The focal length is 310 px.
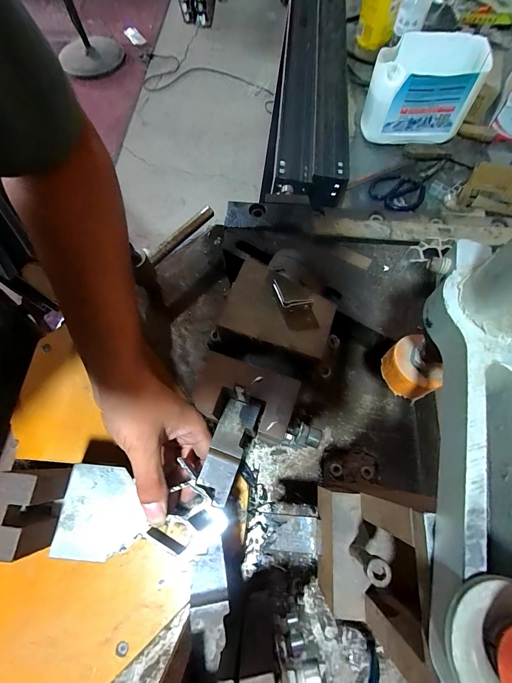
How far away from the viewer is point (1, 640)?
290mm

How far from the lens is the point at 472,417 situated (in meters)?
0.128

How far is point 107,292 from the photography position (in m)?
0.275

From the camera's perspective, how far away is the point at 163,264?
435 millimetres

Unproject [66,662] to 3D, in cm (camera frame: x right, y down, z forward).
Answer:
(-17.1, 29.0, 28.1)

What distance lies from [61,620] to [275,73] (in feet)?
9.051

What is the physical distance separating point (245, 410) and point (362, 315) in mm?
189

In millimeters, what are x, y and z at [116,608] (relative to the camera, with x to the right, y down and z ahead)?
(-132, 253, 295)

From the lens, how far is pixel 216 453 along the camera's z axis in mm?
276

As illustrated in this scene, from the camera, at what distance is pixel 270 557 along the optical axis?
1.014 ft

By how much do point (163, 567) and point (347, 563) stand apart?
0.656 feet

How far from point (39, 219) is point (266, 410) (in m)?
0.255

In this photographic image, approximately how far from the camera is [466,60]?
2.055 feet

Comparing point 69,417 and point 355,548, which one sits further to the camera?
point 69,417

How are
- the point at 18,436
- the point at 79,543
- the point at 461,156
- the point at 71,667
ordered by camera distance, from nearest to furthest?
1. the point at 79,543
2. the point at 71,667
3. the point at 18,436
4. the point at 461,156

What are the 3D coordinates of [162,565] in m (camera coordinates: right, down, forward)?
(-0.092, 0.220, 0.304)

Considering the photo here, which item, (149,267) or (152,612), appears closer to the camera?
(152,612)

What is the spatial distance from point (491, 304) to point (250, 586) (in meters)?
0.320

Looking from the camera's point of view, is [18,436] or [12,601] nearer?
[12,601]

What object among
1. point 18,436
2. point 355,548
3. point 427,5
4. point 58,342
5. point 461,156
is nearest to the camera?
point 355,548

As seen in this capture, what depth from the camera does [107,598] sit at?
0.297 metres

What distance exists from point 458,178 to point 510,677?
77.2cm

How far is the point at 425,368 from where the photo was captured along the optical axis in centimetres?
21.3
